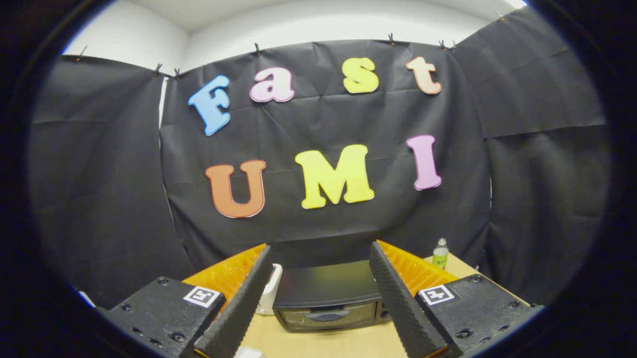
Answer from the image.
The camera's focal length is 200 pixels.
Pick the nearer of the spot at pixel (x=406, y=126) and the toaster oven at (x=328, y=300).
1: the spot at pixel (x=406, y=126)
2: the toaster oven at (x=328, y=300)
2: the toaster oven at (x=328, y=300)
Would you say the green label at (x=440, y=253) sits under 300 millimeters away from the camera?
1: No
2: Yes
1: No
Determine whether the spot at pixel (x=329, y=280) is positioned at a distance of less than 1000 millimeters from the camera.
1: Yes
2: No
1: Yes
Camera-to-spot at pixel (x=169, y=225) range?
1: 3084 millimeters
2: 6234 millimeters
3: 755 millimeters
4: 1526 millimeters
3: 755 millimeters
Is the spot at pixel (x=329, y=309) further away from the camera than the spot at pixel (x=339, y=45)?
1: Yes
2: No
2: No
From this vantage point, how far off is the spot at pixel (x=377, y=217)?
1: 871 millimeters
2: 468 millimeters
1: 871 millimeters
